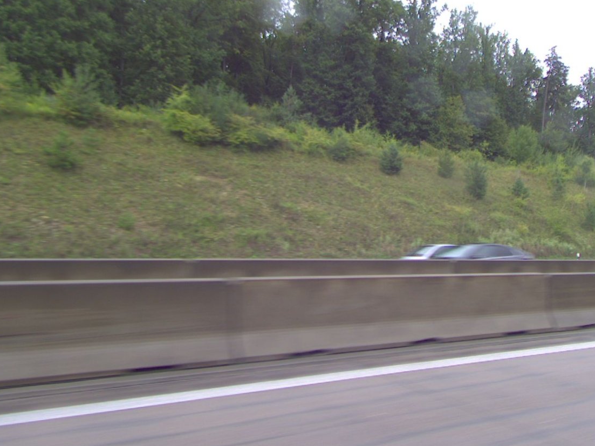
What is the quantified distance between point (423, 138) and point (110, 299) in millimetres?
66384

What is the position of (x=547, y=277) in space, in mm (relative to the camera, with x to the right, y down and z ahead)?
(4653, 967, 9474)

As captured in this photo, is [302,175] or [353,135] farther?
[353,135]

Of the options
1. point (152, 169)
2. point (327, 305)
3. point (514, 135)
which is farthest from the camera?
point (514, 135)

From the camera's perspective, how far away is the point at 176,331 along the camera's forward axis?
6.50 m

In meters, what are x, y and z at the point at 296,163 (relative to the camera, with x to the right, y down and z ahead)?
(0.05, -4.45, 41.69)

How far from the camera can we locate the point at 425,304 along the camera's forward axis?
816 centimetres

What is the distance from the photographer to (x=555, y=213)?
1841 inches

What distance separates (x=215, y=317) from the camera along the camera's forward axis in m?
6.72

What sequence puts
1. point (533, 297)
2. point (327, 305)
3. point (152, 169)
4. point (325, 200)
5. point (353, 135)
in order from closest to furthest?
1. point (327, 305)
2. point (533, 297)
3. point (152, 169)
4. point (325, 200)
5. point (353, 135)

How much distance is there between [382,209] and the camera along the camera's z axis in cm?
3979

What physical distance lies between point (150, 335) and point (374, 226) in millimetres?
31782

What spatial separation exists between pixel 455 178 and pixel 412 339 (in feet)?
147

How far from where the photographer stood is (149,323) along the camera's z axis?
6356 millimetres

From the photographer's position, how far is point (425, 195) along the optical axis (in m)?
44.5

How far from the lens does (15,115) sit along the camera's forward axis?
118 ft

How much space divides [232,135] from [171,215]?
1163cm

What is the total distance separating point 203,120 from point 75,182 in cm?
1043

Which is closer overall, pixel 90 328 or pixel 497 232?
pixel 90 328

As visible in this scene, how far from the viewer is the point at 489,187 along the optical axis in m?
51.5

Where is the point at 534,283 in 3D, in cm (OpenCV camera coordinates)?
(432, 107, 932)

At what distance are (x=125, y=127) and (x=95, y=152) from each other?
464cm

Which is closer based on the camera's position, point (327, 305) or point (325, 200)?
point (327, 305)
